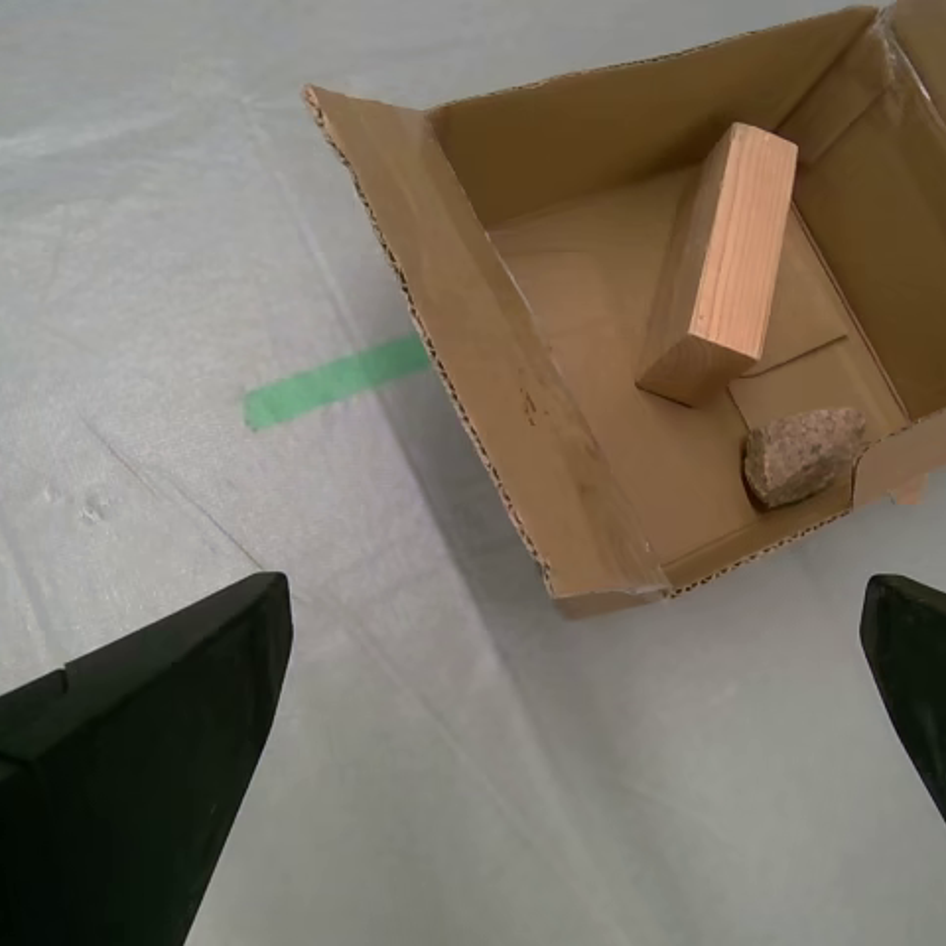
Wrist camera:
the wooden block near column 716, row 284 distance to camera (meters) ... 0.350
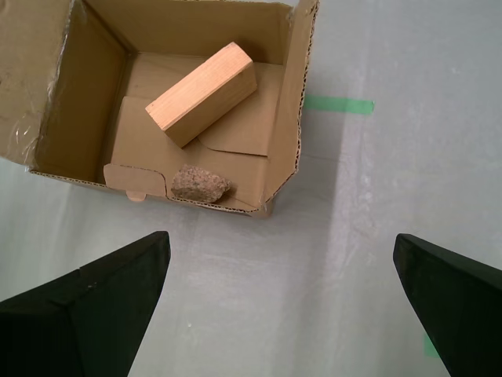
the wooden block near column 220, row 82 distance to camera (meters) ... 0.332
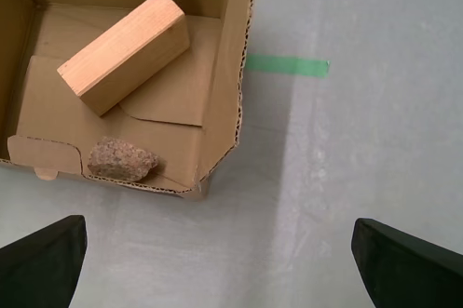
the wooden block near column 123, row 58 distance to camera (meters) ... 0.331
